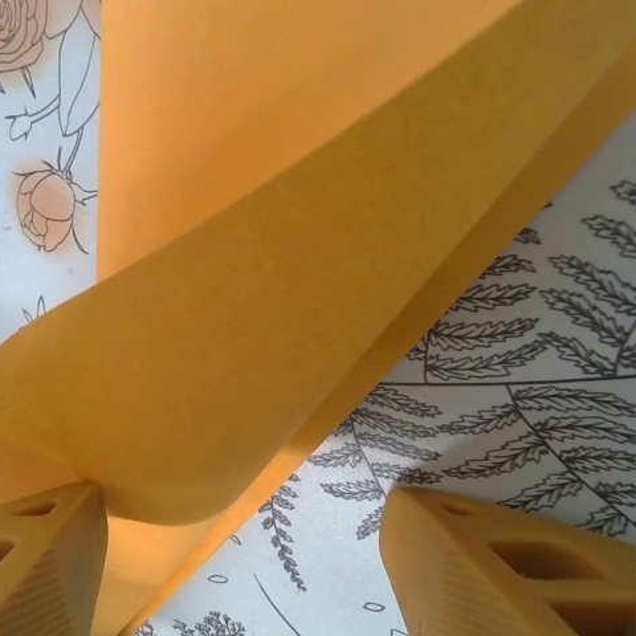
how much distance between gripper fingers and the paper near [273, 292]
Around 0.04 m to the paper near [273, 292].
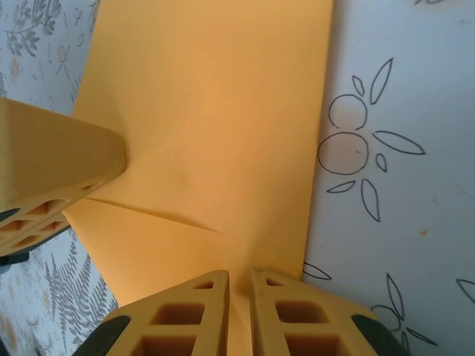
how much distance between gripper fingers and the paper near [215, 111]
Around 0.06 m to the paper near [215, 111].
